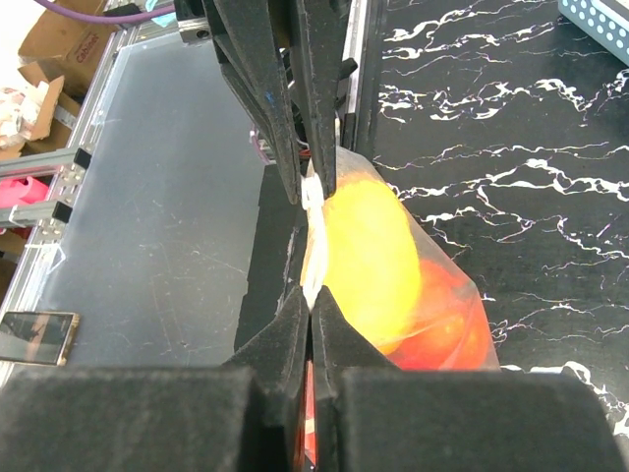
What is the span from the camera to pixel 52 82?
6.688 feet

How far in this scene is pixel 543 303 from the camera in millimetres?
400

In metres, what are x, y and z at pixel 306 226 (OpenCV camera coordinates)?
(-0.010, -0.012, 0.537)

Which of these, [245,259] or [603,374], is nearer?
[603,374]

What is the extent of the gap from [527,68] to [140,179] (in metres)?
0.586

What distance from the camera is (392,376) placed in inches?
1.36

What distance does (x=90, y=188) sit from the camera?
74.4 centimetres

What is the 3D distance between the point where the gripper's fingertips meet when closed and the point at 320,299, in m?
0.020

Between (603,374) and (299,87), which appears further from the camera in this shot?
(603,374)

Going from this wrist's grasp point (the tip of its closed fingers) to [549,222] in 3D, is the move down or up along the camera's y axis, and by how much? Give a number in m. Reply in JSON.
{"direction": "up", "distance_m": 0.034}

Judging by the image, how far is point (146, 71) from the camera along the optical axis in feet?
2.714

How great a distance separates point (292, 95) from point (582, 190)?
374 mm

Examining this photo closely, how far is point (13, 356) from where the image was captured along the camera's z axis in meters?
0.634

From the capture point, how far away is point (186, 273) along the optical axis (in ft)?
1.910

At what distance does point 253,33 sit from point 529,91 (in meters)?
0.450

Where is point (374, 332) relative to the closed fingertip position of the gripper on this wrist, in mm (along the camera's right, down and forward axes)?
(32, 29, 67)

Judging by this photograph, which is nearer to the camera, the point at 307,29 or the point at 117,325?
the point at 307,29

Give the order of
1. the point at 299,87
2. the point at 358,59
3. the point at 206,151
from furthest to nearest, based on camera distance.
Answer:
the point at 206,151 → the point at 358,59 → the point at 299,87

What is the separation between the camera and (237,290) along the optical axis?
0.539m

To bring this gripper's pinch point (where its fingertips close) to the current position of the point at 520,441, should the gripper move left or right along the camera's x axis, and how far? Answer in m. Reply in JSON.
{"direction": "right", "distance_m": 0.016}

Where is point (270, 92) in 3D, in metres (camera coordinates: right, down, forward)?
(-0.017, -0.054, 0.162)

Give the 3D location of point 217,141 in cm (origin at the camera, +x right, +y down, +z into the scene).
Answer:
(-15.1, -14.7, 66.5)

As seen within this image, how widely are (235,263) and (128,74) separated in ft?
1.749

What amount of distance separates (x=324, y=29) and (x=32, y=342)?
2.227 ft

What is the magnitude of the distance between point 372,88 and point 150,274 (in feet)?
1.339

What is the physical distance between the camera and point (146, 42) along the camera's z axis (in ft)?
2.854

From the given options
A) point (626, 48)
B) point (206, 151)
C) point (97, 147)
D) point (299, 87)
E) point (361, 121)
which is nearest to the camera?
point (299, 87)
